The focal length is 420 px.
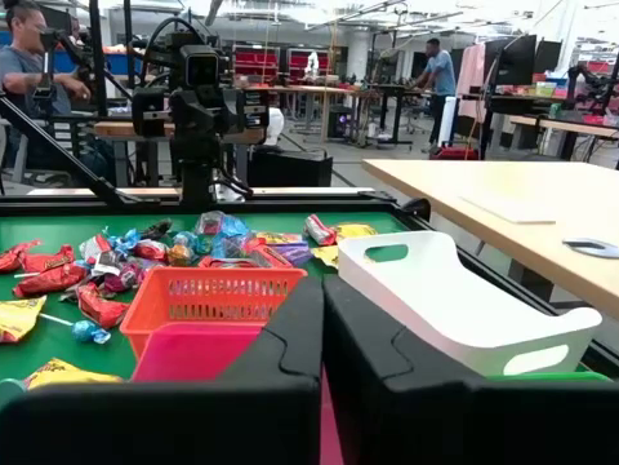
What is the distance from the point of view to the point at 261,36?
470.6 cm

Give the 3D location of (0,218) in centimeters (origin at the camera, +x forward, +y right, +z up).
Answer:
(65.0, -51.1, 2.3)

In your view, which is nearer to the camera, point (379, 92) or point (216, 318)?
point (216, 318)

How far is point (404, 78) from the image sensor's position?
16.688ft

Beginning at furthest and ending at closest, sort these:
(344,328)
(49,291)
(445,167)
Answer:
(445,167)
(49,291)
(344,328)

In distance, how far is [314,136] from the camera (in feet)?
17.055

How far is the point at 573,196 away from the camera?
0.918m

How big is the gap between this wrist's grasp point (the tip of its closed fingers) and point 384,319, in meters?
0.032

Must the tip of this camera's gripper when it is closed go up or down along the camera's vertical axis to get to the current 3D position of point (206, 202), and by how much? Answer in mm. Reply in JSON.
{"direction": "up", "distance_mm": 72}

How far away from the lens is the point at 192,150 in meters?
0.689

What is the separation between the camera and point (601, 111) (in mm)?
3298

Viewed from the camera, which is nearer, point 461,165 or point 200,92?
point 200,92

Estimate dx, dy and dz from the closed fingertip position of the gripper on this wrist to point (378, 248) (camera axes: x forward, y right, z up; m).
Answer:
(0.355, 0.072, 0.001)

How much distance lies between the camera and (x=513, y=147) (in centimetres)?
382.7

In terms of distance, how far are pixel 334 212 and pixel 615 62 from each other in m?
3.734

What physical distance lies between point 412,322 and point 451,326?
134 millimetres

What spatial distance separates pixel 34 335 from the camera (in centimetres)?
37.2

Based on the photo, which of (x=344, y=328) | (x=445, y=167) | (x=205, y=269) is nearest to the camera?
(x=344, y=328)

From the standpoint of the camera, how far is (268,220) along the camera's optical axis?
2.375 ft

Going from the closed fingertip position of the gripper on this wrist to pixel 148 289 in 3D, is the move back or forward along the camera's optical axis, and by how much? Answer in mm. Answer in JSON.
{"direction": "forward", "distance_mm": 258}

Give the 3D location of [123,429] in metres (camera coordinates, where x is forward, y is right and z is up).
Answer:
(0.034, -0.016, -0.017)

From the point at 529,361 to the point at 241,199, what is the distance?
1.864ft

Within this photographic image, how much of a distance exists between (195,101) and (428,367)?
0.534 meters

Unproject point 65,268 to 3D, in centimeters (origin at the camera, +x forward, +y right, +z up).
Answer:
(45.7, -28.0, -4.1)

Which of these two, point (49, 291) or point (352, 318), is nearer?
point (352, 318)

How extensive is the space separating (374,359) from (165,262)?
49.3 centimetres

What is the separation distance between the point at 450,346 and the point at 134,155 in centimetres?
220.0
